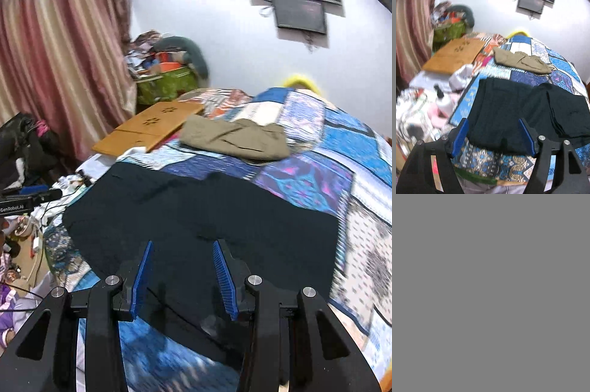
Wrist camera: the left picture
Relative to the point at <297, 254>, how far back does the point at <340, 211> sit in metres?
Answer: 0.099 m
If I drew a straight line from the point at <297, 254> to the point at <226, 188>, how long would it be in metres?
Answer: 0.147 m
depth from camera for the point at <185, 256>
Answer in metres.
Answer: 0.201 m
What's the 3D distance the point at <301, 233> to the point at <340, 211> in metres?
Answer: 0.175 m
